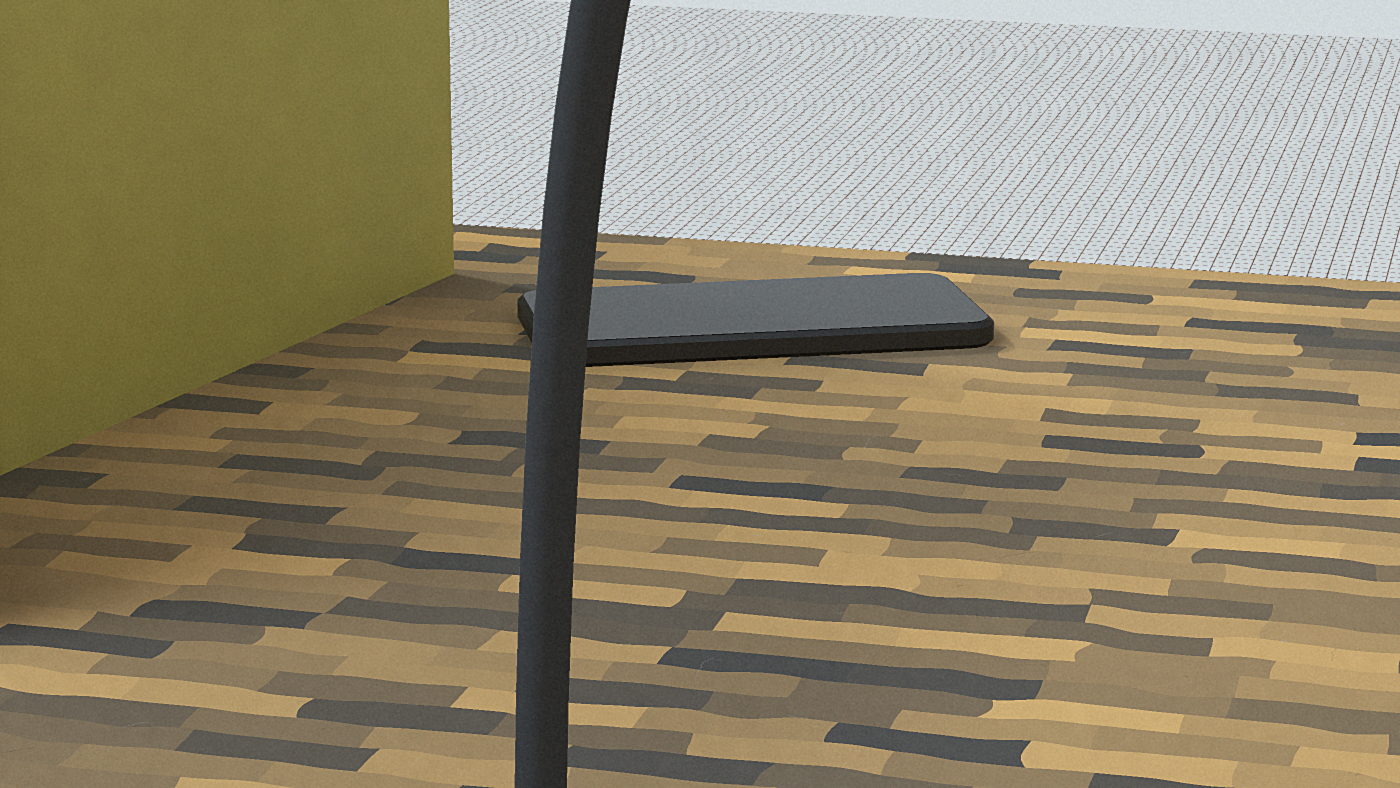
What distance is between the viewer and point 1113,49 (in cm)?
518.4

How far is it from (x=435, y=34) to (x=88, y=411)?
0.21 meters

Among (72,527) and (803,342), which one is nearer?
(72,527)

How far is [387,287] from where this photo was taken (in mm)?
1072

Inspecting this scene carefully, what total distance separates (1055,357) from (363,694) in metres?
0.34

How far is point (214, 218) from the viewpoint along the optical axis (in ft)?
3.20

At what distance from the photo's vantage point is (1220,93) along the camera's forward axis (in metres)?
4.83

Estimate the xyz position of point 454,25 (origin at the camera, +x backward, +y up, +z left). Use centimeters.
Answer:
(-538.5, 59.5, 39.6)

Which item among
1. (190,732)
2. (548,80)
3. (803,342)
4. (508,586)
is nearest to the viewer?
(190,732)

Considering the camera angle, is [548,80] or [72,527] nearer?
[72,527]

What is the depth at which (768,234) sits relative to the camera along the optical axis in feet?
13.01

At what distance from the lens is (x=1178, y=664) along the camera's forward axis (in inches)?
29.79

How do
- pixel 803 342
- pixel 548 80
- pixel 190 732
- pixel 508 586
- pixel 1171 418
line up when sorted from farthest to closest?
pixel 548 80 → pixel 803 342 → pixel 1171 418 → pixel 508 586 → pixel 190 732

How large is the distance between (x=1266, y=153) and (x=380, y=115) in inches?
137.15

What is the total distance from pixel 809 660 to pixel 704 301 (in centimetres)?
29.9

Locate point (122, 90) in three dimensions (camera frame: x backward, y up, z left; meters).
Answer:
(-0.924, 0.084, 0.160)

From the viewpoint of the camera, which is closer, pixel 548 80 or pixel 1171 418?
pixel 1171 418

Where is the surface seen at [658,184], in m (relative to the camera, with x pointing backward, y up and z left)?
(-4.231, 0.266, 0.053)

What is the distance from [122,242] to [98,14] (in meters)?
0.07

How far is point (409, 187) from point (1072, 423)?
252mm

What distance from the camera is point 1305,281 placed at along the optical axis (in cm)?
110.4

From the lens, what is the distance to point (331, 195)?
1033mm

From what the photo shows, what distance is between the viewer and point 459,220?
4.03m
